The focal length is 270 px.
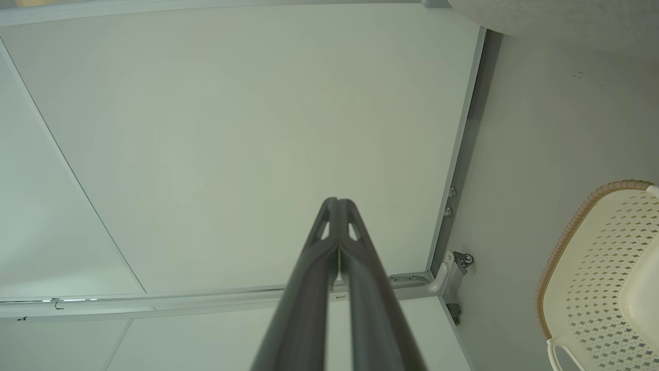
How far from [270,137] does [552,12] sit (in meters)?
0.66

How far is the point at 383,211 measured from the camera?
3.032 feet

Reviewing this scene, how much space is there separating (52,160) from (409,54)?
1.05m

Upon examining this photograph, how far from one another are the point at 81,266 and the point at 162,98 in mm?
785

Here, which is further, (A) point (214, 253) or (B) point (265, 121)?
(A) point (214, 253)

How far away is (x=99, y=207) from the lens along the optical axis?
845mm

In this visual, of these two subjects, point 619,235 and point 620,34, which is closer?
point 620,34

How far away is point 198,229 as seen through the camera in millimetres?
913

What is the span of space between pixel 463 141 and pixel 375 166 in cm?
32.1

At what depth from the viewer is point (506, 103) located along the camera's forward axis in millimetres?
676

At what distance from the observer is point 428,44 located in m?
0.66

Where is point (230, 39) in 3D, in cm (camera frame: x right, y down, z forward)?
(-23.8, -35.0, 63.1)

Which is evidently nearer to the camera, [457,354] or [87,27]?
[87,27]

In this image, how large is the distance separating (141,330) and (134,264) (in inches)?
9.27

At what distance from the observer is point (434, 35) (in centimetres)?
64.9

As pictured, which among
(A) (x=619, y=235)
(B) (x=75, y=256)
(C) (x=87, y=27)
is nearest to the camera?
(A) (x=619, y=235)

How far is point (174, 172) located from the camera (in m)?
0.80

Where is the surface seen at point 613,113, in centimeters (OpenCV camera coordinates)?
(47.7, -12.1, 42.4)

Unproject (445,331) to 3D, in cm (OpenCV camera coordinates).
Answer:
(38.0, 47.8, 86.3)

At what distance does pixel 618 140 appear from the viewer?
42.1cm

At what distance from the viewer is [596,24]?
0.17 m

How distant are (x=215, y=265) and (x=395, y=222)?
2.275ft

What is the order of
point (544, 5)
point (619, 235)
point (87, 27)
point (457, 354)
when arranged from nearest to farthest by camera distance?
point (544, 5) < point (619, 235) < point (87, 27) < point (457, 354)
